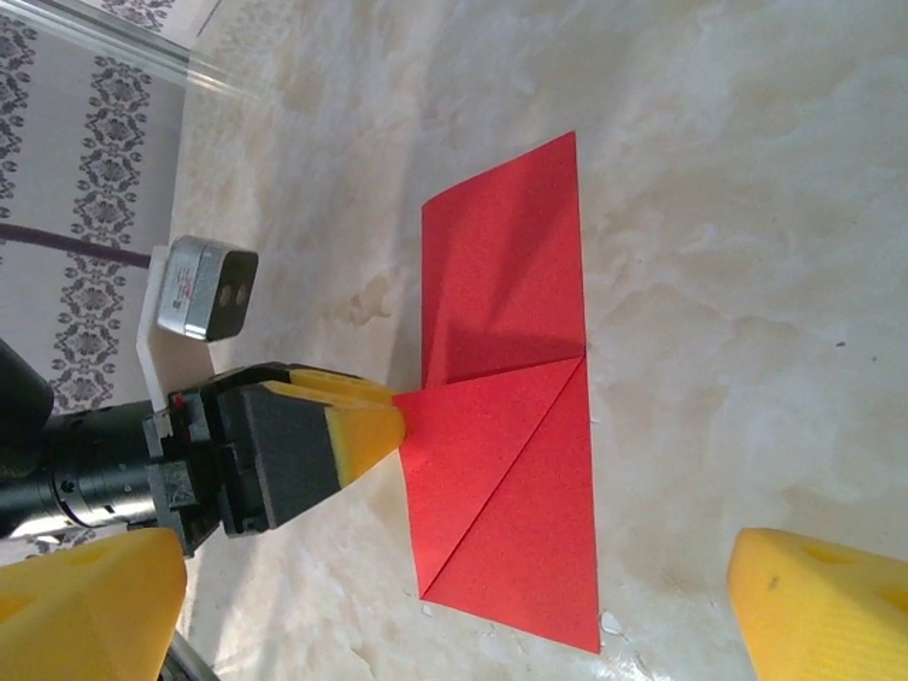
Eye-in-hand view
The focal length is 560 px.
> how far is the paper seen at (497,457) in front of gripper along the direction its pointing
A. 79 mm B. 122 mm
B
> What lateral correction lines the TCP up with the paper in millimeters?
Right by 18 mm.
